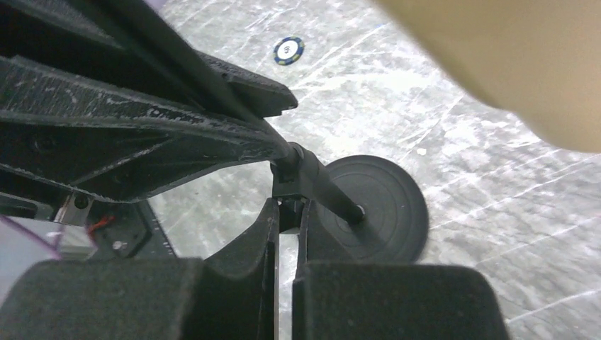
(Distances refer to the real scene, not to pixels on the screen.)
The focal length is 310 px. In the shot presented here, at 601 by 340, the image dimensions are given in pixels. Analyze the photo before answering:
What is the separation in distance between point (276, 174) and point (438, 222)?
16.5 centimetres

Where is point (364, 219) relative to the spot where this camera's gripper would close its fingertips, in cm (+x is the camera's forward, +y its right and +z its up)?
(11.6, 5.6, -2.6)

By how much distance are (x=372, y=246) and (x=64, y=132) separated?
216mm

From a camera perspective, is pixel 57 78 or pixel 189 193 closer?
pixel 57 78

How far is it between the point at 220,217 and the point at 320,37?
0.238m

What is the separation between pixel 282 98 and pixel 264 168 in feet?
0.744

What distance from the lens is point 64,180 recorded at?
109 mm

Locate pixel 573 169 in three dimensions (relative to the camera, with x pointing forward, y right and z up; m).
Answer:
(0.223, 0.196, -0.001)

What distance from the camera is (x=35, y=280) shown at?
0.104 feet

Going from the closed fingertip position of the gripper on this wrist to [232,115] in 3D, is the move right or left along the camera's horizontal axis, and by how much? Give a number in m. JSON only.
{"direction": "left", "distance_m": 0.019}

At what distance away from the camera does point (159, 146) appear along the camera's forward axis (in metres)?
0.108

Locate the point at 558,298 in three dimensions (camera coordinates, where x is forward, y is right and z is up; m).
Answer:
(0.203, 0.168, -0.087)

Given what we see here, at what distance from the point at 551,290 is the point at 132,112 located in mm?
265

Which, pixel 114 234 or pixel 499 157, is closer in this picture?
pixel 499 157

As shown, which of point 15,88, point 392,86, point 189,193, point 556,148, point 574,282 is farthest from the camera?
point 189,193

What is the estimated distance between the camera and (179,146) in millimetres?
110

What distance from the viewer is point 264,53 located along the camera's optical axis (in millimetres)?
392

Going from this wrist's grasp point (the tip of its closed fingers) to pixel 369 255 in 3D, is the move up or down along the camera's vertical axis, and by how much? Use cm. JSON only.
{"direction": "down", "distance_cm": 5.2}

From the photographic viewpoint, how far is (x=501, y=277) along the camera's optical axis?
21.9 centimetres

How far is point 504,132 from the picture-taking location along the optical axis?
0.249 metres

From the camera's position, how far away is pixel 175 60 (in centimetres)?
8.0

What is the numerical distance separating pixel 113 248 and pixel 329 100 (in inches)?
12.51

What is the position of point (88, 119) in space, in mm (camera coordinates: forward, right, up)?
(85, -61, 14)

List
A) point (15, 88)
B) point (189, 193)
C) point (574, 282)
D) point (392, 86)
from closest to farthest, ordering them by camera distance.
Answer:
point (15, 88), point (574, 282), point (392, 86), point (189, 193)

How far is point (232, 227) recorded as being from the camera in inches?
12.84

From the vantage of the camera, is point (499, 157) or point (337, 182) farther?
point (337, 182)

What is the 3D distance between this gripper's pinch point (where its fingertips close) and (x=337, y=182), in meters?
0.147
